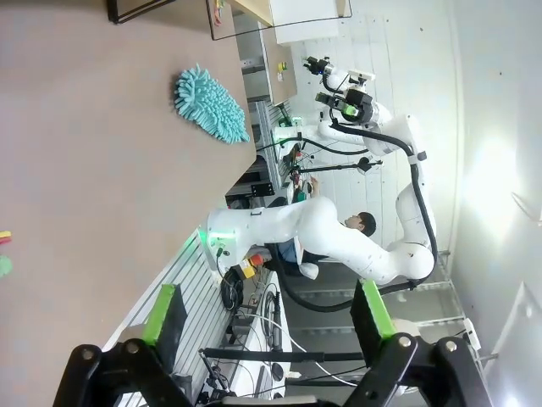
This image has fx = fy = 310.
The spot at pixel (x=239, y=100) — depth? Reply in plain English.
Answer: Around 0.89 m.
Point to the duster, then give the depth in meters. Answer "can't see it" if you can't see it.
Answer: (x=210, y=105), 0.62 m
